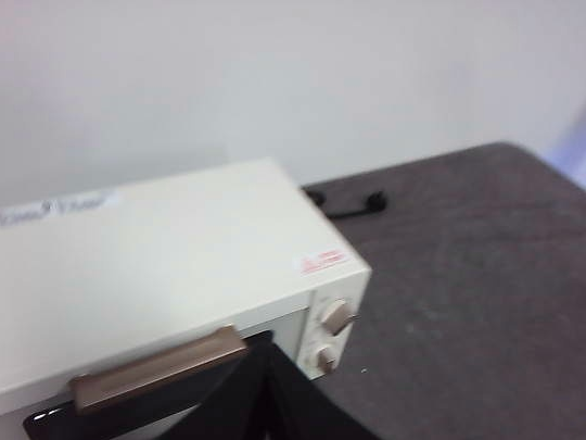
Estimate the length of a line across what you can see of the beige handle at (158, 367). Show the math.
Physical size ≈ 13.5 cm
Edge pixels: (72, 397), (242, 339)
Size in the image = sqrt((242 - 72)^2 + (397 - 339)^2) = 180 px
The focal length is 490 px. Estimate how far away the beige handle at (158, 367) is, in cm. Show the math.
Distance from the camera = focal length * physical size / size in the image = 490 * 13.5 / 180 = 36.8 cm
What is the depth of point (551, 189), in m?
0.978
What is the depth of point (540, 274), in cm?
79.5
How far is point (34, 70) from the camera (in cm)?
57.8
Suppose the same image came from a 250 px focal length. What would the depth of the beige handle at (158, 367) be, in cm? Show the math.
Distance from the camera = focal length * physical size / size in the image = 250 * 13.5 / 180 = 18.8 cm
